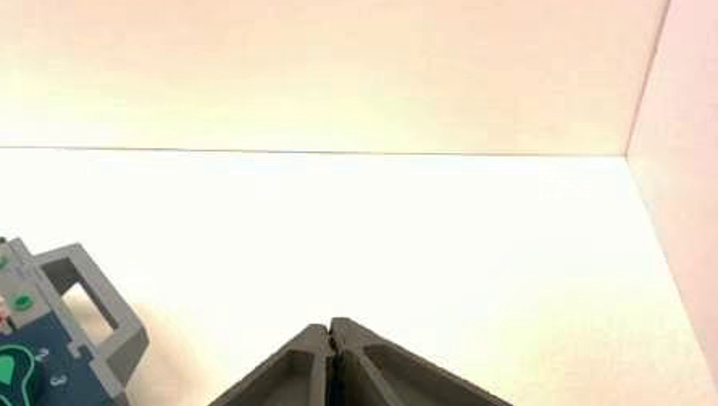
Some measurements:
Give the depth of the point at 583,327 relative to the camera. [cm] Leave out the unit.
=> 58
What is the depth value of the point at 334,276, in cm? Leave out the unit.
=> 62
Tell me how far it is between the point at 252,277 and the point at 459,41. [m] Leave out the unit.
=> 0.30
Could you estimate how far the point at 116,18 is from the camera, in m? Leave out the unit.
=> 0.68
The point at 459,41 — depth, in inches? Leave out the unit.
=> 27
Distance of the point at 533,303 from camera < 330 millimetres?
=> Nope.
